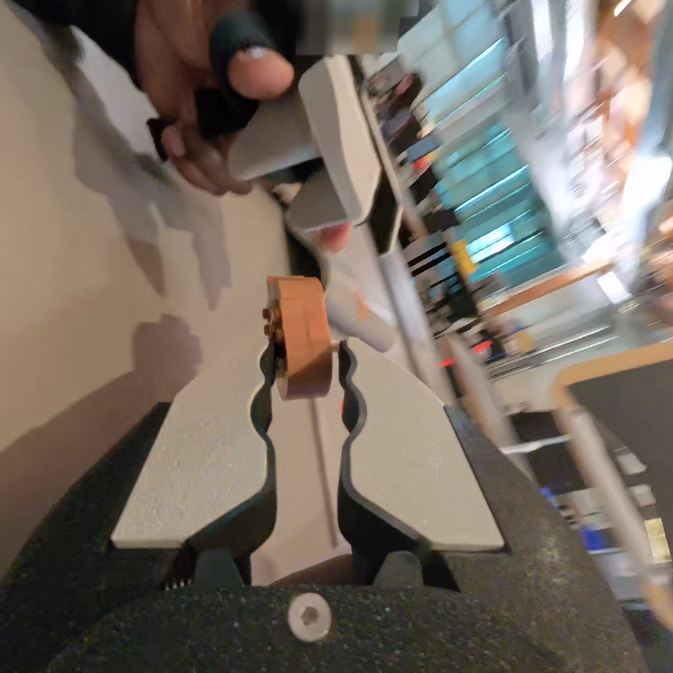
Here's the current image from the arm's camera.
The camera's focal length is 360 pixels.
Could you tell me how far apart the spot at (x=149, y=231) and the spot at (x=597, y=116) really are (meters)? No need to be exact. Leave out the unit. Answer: 6.99
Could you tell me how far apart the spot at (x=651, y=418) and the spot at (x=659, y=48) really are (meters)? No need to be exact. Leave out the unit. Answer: 3.87
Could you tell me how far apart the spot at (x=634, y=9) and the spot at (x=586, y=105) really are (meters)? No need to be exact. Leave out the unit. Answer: 1.40
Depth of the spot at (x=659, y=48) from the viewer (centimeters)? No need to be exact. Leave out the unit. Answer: 306
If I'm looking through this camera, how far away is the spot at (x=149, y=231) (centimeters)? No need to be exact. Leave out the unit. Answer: 20
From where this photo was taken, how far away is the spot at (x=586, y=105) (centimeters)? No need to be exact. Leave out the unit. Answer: 554
